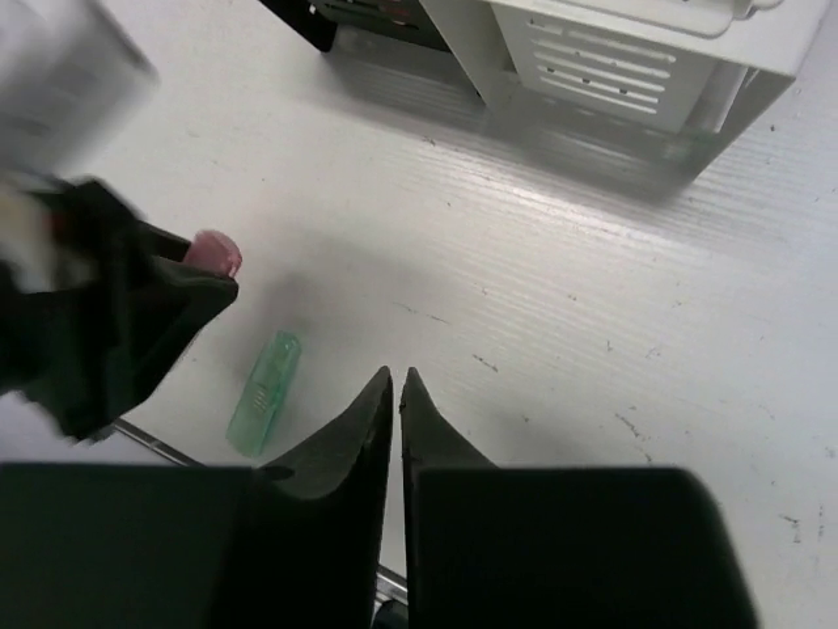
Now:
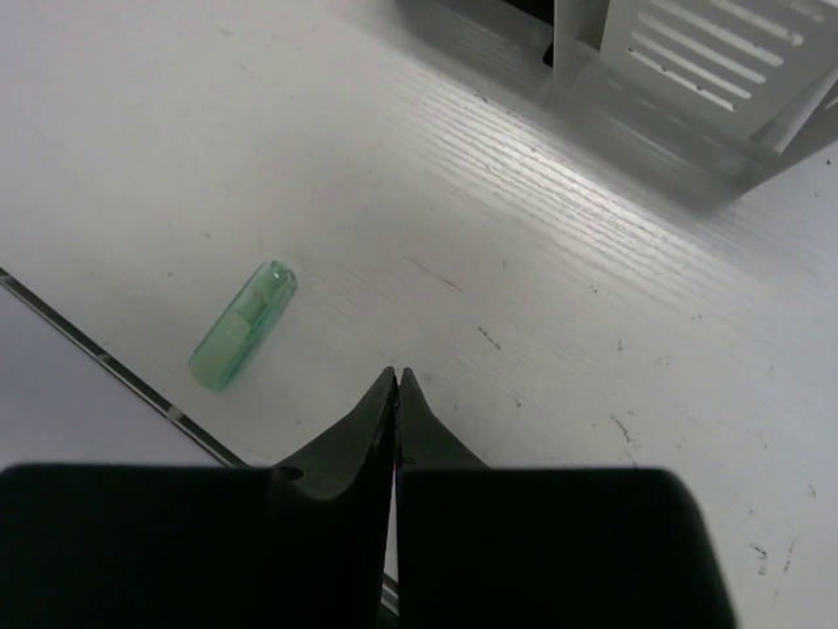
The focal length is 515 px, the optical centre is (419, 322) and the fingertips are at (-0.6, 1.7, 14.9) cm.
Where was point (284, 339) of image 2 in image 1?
[302, 399]
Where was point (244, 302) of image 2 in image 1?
[260, 373]
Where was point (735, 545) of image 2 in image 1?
[762, 518]
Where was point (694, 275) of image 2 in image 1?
[666, 265]
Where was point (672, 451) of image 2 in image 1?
[681, 437]
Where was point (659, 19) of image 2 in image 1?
[555, 41]
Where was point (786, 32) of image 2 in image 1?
[662, 37]
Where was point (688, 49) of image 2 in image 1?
[594, 61]
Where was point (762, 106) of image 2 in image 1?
[685, 91]
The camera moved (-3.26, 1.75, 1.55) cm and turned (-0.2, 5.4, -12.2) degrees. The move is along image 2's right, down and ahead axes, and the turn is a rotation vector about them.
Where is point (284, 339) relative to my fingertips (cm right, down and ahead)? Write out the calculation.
Match in image 1: (302, 399)
Lens distortion: small
Without the rotation = (302, 399) rotated by (0.2, -5.4, 12.2) degrees = (236, 367)
Disparity in x = 236 - 284 = -48 px
Pixels from centre = 236 - 419 = -183 px
Depth = (focal length × move right - pixels from centre × move ahead) / disparity = (515 × (-3.26) - (-183) × 1.55) / (-48) = (-1678.9 - (-283.65)) / (-48) = -1395.25 / (-48) = 29.1 cm
Right of the camera = (x - centre x) × depth / focal length = (284 - 419) × 29.1 / 515 = -7.6 cm
Down from the camera = (y - centre y) × depth / focal length = (339 - 322) × 29.1 / 515 = 1.0 cm
Offset = (right, down, depth) - fingertips = (-7.6, 1.0, 29.1) - (-0.6, 1.7, 14.9) = (-7.0, -0.7, 14.2) cm
Between the fingers? no
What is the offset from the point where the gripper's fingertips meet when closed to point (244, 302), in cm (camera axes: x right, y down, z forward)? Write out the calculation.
Match in image 1: (260, 373)
Lens distortion: small
Without the rotation = (260, 373) rotated by (0.2, -5.4, 12.2) degrees = (198, 332)
Disparity in x = 198 - 244 = -46 px
Pixels from centre = 198 - 419 = -221 px
Depth = (focal length × move right - pixels from centre × move ahead) / disparity = (515 × (-3.26) - (-221) × 1.55) / (-46) = (-1678.9 - (-342.55)) / (-46) = -1336.35 / (-46) = 29.1 cm
Right of the camera = (x - centre x) × depth / focal length = (244 - 419) × 29.1 / 515 = -9.9 cm
Down from the camera = (y - centre y) × depth / focal length = (302 - 322) × 29.1 / 515 = -1.1 cm
Offset = (right, down, depth) - fingertips = (-9.9, -1.1, 29.1) - (-0.6, 1.7, 14.9) = (-9.3, -2.8, 14.2) cm
Between the fingers? no
